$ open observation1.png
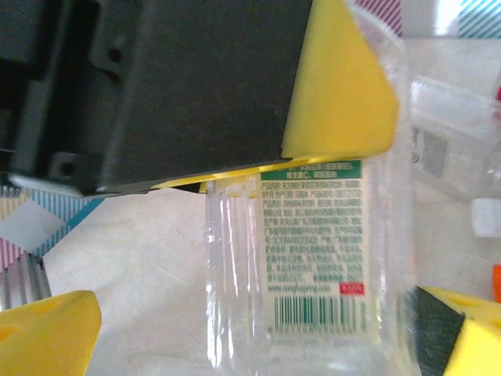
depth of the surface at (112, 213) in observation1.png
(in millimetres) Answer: 565 mm.
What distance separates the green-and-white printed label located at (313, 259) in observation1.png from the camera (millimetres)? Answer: 75 mm.
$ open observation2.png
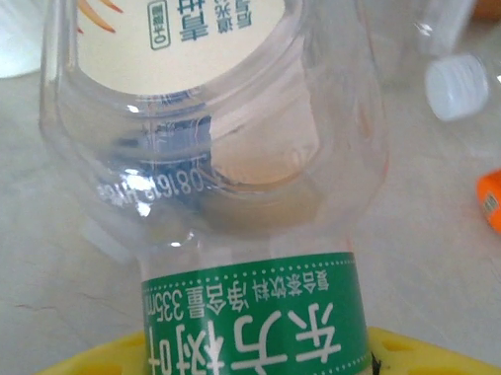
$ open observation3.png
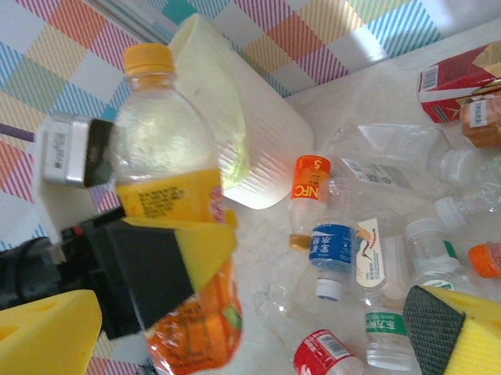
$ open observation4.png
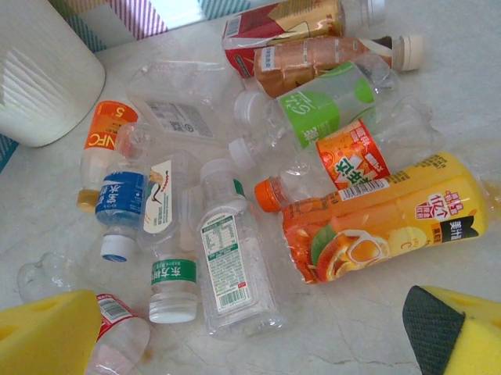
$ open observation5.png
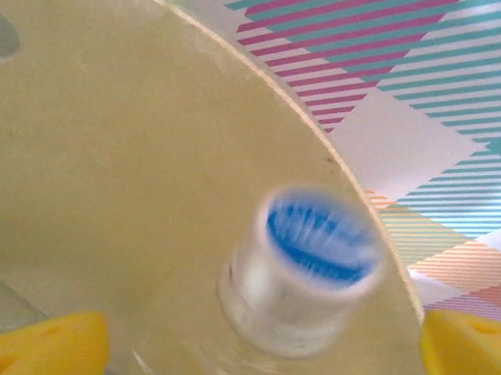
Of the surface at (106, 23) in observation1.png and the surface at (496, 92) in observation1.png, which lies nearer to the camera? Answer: The surface at (106, 23) in observation1.png.
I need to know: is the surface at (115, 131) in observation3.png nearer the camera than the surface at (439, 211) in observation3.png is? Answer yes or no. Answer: Yes.
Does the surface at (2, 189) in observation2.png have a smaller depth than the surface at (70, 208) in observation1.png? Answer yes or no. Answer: Yes.
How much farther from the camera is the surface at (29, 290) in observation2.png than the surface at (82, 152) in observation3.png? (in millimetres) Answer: 68 mm.
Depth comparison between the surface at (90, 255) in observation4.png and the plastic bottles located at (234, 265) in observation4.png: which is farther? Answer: The surface at (90, 255) in observation4.png.
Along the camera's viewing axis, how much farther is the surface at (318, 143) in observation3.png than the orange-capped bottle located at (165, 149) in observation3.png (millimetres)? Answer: 413 mm.
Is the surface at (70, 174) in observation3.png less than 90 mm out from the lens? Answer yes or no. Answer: No.
